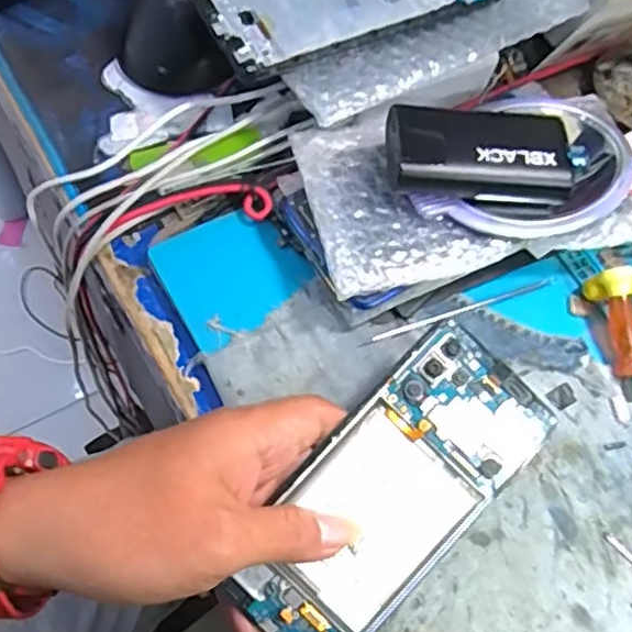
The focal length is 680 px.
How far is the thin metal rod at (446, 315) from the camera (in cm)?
35.0
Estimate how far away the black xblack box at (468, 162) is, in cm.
32.8
